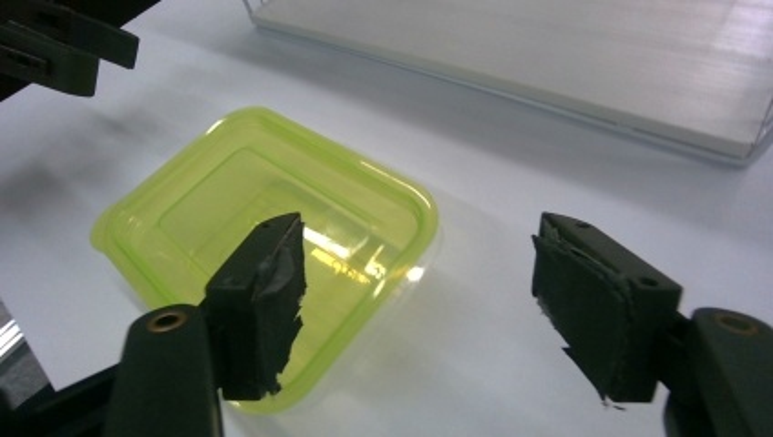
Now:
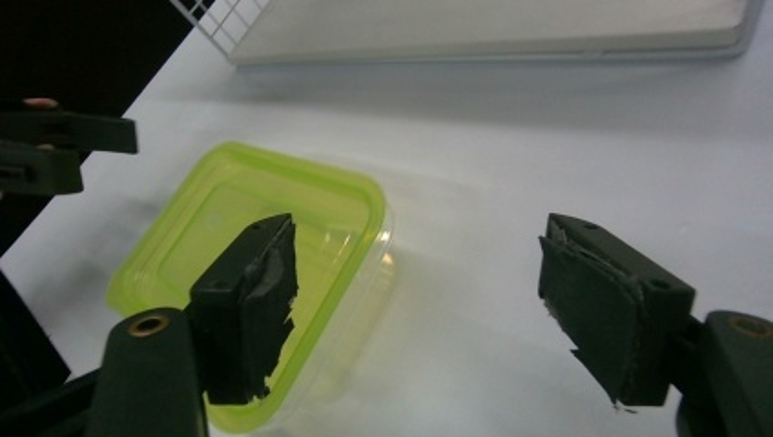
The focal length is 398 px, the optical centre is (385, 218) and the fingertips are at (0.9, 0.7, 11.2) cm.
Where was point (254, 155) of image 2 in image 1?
[290, 130]
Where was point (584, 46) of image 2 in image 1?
[619, 119]
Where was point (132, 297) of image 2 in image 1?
[122, 240]
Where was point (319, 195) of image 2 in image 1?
[361, 193]
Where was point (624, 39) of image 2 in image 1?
[657, 124]
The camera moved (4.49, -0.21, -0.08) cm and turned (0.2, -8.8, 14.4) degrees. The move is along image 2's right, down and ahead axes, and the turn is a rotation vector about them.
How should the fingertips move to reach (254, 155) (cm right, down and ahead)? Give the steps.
Same point in image 1: (290, 130)
Lens distortion: small
Without the rotation = (290, 130) rotated by (-0.2, 8.8, -14.4) degrees = (334, 152)
Shift in x = 334 - 254 = 80 px
Pixels from centre = 334 - 385 = -51 px
Depth = (focal length * move right - pixels from centre * move ahead) / shift = (398 * 4.49 - (-51) * (-0.08)) / 80 = (1787.02 - 4.08) / 80 = 1782.94 / 80 = 22.3 cm
Right of the camera = (x - centre x) * depth / focal length = (254 - 385) * 22.3 / 398 = -7.3 cm
Down from the camera = (y - centre y) * depth / focal length = (155 - 218) * 22.3 / 398 = -3.5 cm
Offset = (right, down, depth) - fingertips = (-7.3, -3.5, 22.3) - (0.9, 0.7, 11.2) = (-8.2, -4.2, 11.1) cm
Between the fingers? no
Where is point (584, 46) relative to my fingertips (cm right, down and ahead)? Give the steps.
Same point in image 1: (619, 119)
Lens distortion: small
Without the rotation = (619, 119) rotated by (-0.2, 8.8, -14.4) degrees = (672, 41)
Shift in x = 672 - 584 = 88 px
Pixels from centre = 672 - 385 = 287 px
Depth = (focal length * move right - pixels from centre * move ahead) / shift = (398 * 4.49 - 287 * (-0.08)) / 88 = (1787.02 - (-22.96)) / 88 = 1809.98 / 88 = 20.6 cm
Right of the camera = (x - centre x) * depth / focal length = (584 - 385) * 20.6 / 398 = 10.3 cm
Down from the camera = (y - centre y) * depth / focal length = (46 - 218) * 20.6 / 398 = -8.9 cm
Offset = (right, down, depth) - fingertips = (10.3, -8.9, 20.6) - (0.9, 0.7, 11.2) = (9.4, -9.6, 9.4) cm
Between the fingers? no
